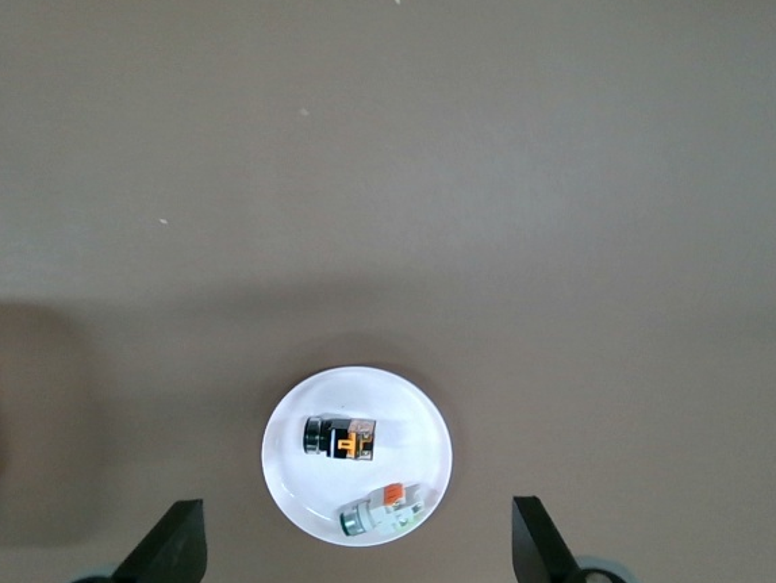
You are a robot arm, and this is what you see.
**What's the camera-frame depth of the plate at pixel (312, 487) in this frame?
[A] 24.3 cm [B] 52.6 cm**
B

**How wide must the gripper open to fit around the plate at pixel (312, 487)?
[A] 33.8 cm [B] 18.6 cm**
B

